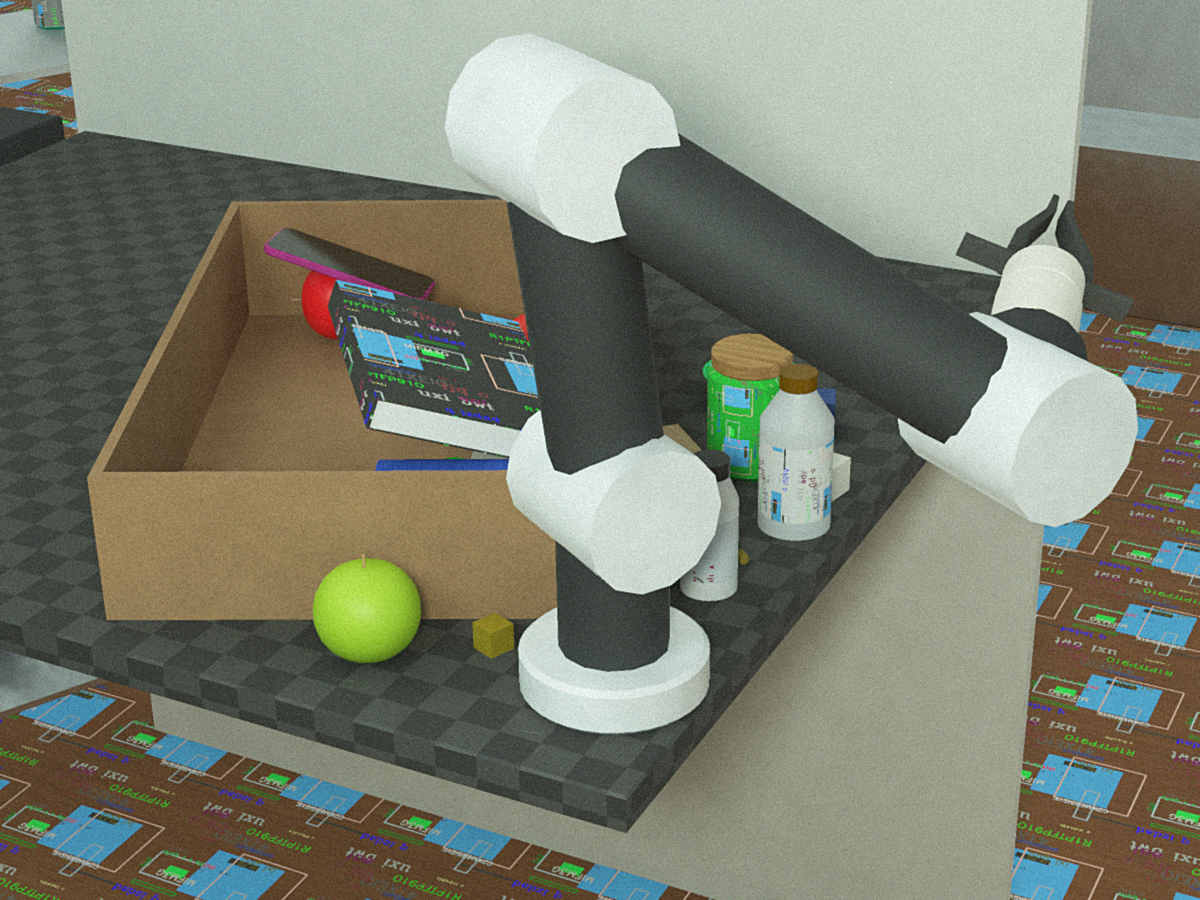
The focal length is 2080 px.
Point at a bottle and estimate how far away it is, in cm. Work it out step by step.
Position in the image: (795, 458)
Opposite edges: (759, 451), (832, 452)
Size in the image = √((832 − 759)² + (452 − 451)²) = 73 px
True size ≈ 5.7 cm
Depth = focal length × true size / size in the image = 2080 × 5.7 / 73 = 162.4 cm
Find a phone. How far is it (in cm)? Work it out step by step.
Position in the image: (347, 264)
Opposite edges: (271, 238), (429, 293)
Size in the image = √((429 − 271)² + (293 − 238)²) = 167 px
True size ≈ 15.8 cm
Depth = focal length × true size / size in the image = 2080 × 15.8 / 167 = 196.8 cm
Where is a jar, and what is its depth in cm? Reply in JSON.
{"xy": [742, 397], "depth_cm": 171.2}
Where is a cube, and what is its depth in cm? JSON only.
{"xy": [493, 635], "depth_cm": 149.9}
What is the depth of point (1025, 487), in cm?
125.8
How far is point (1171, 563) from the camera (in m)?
3.479
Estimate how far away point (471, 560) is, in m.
1.534
